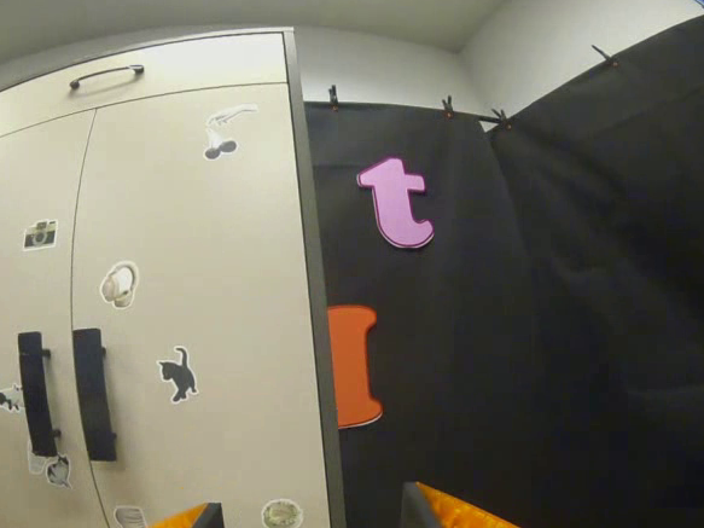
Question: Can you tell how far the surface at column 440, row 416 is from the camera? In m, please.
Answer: ~0.880 m

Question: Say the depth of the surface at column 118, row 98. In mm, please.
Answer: ~402 mm

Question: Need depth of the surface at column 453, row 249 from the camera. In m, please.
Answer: ~0.986 m

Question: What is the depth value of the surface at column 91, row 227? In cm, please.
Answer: ~33.0 cm

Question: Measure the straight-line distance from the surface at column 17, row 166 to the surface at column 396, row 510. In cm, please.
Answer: ~115.4 cm

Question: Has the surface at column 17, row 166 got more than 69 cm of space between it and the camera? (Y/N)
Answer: N

